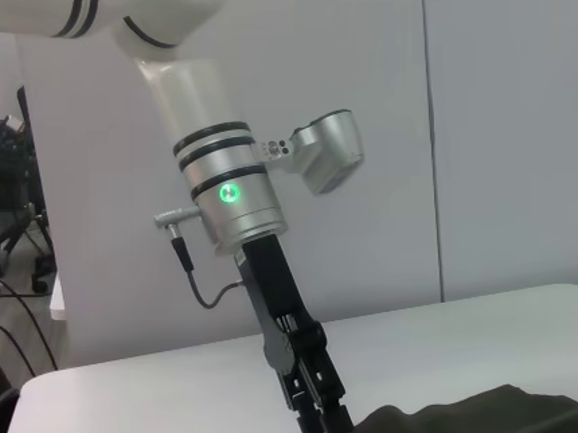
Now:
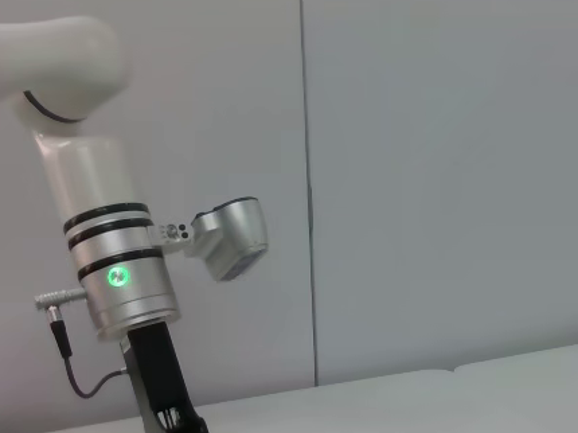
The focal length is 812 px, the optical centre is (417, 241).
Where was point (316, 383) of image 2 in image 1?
[442, 299]
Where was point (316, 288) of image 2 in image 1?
[439, 204]
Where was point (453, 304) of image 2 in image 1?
out of view
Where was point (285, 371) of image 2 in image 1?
[411, 288]
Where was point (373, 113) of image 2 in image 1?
[492, 18]
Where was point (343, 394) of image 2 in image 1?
[470, 309]
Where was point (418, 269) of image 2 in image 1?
[543, 182]
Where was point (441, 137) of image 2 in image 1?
[565, 41]
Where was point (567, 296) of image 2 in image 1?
out of view
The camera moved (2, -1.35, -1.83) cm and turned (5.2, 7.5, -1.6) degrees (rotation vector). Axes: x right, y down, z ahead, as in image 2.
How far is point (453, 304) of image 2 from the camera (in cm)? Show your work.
Same point in image 1: out of view, so can't triangulate
Estimated depth ≈ 102.4 cm
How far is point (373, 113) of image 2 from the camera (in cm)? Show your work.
Same point in image 1: (492, 18)
Lens distortion: small
Corrected for the turn = (492, 18) rotated by (-5.2, -7.5, 1.6) degrees = (390, 97)
Parallax in x = 390 − 373 = 17 px
Pixels from centre = 390 − 417 = -27 px
Depth = (focal length × move right − pixels from centre × move ahead) ÷ parallax = (812 × 2 − (-27) × (-1.83)) ÷ 17 = (1624 − 49.41) ÷ 17 = 1574.59 ÷ 17 = 92.6 cm
